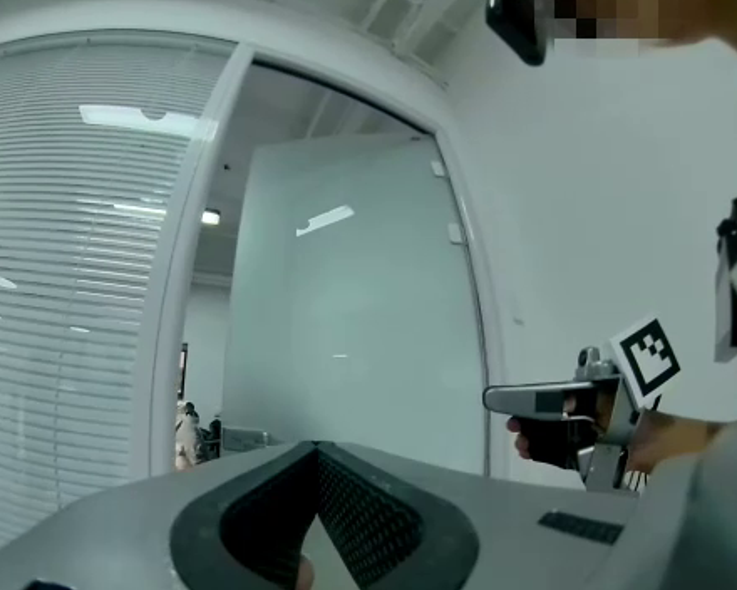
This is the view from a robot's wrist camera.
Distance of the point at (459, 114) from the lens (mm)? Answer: Looks like 1331 mm.
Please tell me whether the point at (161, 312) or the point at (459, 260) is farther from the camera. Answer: That's the point at (459, 260).
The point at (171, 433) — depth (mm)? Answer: Its depth is about 282 mm.
